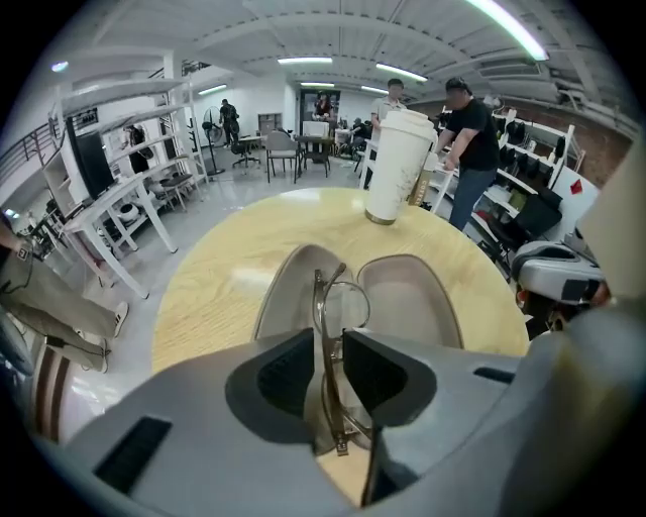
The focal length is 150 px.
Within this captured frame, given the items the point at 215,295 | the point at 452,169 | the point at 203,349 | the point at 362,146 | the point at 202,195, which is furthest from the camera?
the point at 362,146

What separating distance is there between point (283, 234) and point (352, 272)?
0.12 meters

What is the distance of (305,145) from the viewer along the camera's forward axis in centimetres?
248.8

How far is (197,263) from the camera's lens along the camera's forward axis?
0.18m

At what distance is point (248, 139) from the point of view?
7.292 feet

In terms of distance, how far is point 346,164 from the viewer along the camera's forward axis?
11.057ft

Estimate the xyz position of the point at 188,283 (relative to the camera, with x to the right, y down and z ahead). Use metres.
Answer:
(-0.178, 0.036, 0.157)

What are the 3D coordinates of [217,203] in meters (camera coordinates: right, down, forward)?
(-1.417, -0.688, 1.694)

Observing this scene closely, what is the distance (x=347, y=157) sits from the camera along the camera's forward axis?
385.5cm

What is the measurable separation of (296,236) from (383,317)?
167 millimetres

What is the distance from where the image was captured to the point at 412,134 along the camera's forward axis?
0.522 feet

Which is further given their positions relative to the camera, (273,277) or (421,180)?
(421,180)

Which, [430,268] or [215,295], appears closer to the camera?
[215,295]

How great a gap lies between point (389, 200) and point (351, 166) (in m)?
3.69

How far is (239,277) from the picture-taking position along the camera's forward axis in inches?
6.85

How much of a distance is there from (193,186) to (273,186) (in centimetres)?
151.4

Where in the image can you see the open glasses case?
[408, 304]

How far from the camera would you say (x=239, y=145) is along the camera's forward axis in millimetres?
2416
